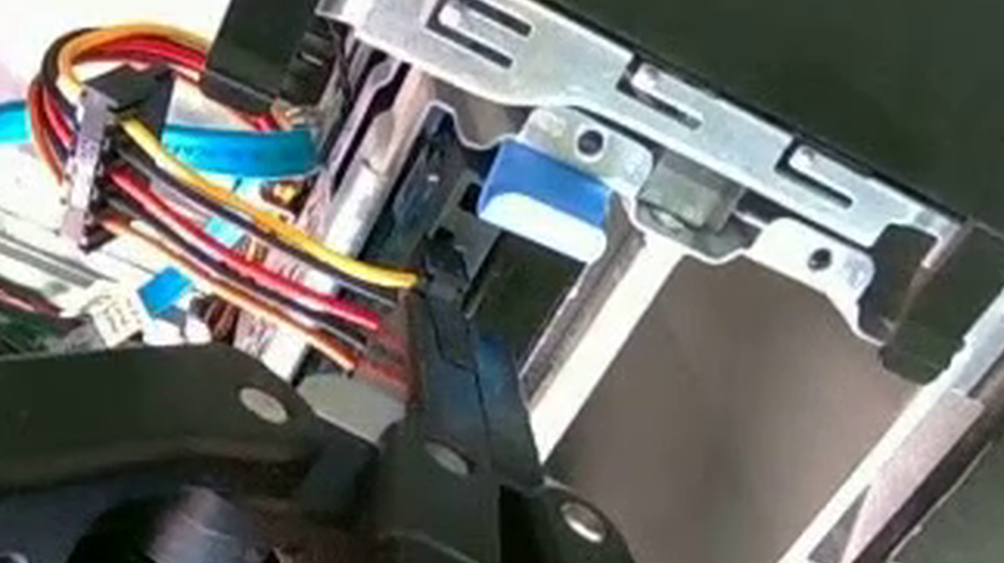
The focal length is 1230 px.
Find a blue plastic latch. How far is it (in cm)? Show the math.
Pixel: (536, 197)
Edge pixels: (490, 177), (604, 225)
Size in the image = sqrt((604 - 490)^2 + (225 - 177)^2) = 124 px
True size: about 1.6 cm
Depth = focal length * true size / size in the image = 1230 * 1.6 / 124 = 15.9 cm
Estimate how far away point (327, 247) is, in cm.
16.1
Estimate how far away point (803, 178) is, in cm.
14.6
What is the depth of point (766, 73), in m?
0.134
